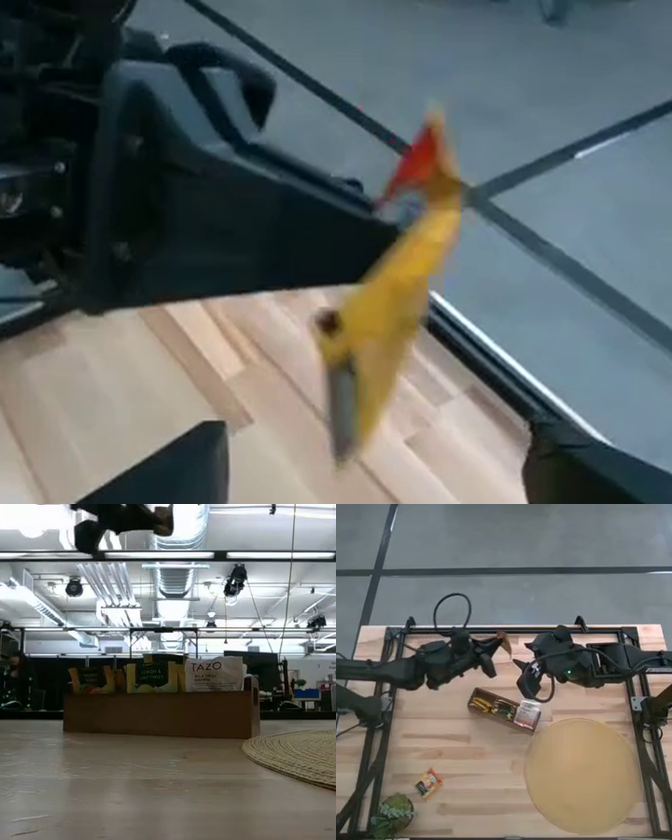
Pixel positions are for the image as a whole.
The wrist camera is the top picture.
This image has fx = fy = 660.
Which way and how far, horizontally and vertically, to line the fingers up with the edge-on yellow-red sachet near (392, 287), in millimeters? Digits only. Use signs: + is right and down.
3, -18

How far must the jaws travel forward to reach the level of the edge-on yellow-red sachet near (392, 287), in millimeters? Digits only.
38

